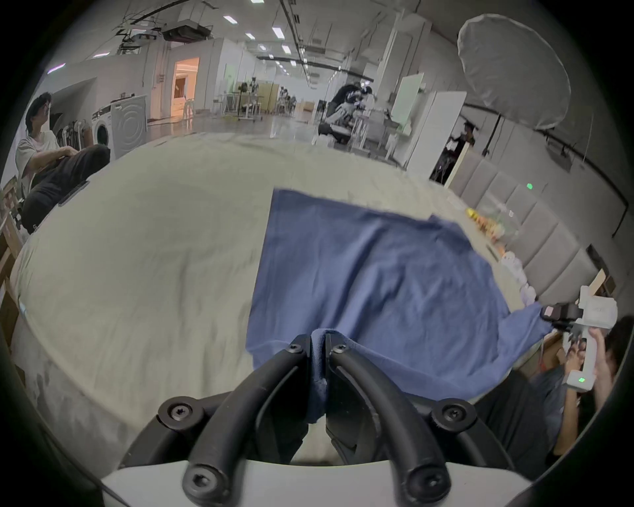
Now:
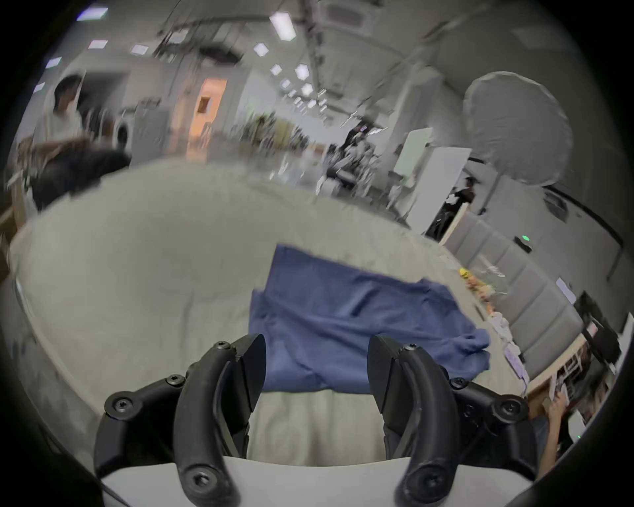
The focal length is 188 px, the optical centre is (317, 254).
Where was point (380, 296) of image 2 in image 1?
[391, 234]
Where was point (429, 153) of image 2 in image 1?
[424, 99]
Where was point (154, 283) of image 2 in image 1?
[148, 250]
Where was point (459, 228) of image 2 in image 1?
[463, 168]
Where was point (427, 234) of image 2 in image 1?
[430, 179]
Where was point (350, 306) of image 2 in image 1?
[360, 243]
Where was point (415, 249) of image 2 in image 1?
[420, 190]
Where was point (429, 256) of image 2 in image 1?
[435, 197]
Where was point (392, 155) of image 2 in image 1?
[386, 104]
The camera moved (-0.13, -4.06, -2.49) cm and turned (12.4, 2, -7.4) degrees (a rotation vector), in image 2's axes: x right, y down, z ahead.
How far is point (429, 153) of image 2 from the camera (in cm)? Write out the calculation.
Match in image 1: (424, 99)
Lens distortion: too large to triangulate
Estimated depth: about 318.6 cm
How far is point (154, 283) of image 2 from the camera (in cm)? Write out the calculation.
Match in image 1: (148, 250)
Lens distortion: too large to triangulate
Estimated depth: about 22.7 cm
